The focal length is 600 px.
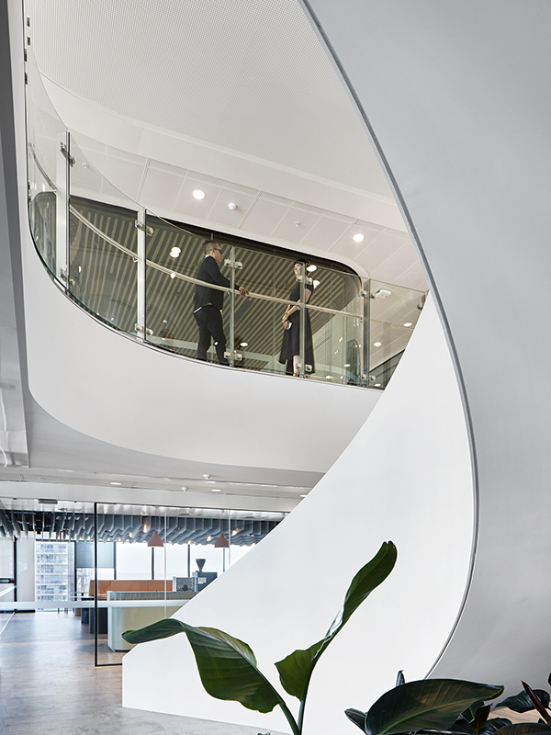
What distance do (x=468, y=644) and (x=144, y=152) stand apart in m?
6.55

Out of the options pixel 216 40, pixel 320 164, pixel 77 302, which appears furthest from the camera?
pixel 320 164

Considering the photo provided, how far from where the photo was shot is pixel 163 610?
1059 cm

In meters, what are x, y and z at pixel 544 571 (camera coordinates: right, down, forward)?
(1.08, 0.82, 2.43)

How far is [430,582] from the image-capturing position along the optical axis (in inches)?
110

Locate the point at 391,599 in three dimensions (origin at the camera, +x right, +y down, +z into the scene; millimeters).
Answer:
(586, 1171, 3051)

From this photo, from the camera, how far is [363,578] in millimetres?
1058

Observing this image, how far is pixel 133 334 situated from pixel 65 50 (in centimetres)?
291

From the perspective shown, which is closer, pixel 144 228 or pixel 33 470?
pixel 144 228

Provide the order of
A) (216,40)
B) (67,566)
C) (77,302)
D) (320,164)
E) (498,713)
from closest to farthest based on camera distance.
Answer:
(498,713) → (77,302) → (216,40) → (320,164) → (67,566)

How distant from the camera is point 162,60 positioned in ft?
19.8

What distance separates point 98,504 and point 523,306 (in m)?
10.4

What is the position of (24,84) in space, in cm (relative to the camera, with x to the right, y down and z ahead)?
(-106, -119, 254)

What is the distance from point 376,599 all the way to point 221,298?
438 cm

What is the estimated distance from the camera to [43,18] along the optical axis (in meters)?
5.68

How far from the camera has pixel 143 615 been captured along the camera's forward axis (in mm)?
10438

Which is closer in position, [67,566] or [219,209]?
[219,209]

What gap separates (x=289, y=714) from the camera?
1.03 m

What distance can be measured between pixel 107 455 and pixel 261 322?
2280 millimetres

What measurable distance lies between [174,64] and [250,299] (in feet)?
8.40

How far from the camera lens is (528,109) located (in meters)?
1.41

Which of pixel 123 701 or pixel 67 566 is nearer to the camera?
pixel 123 701

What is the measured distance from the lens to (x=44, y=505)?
11.7 m
